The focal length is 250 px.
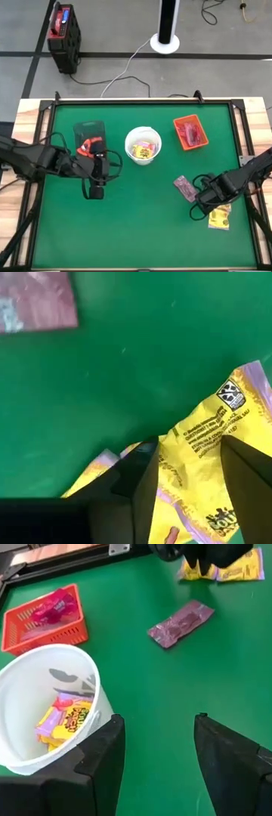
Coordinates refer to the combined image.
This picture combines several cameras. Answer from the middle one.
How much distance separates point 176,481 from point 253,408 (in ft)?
0.17

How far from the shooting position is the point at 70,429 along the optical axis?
13.2 centimetres

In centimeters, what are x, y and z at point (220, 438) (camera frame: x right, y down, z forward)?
(3.9, 1.4, 11.1)

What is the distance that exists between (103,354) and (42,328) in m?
0.03

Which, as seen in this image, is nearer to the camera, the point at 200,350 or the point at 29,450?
the point at 200,350

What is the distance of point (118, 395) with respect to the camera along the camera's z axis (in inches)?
4.79

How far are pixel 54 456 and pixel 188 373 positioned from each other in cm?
8.5

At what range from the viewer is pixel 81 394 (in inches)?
4.82

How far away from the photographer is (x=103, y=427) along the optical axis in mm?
130

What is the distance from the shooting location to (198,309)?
0.331 ft

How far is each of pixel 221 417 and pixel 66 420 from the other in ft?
0.25

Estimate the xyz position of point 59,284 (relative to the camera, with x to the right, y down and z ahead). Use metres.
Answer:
(-0.029, -0.047, 0.098)

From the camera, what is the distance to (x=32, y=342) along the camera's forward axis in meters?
0.11

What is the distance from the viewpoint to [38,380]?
121 mm

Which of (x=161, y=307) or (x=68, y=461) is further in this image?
(x=68, y=461)

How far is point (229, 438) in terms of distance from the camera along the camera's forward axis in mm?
99
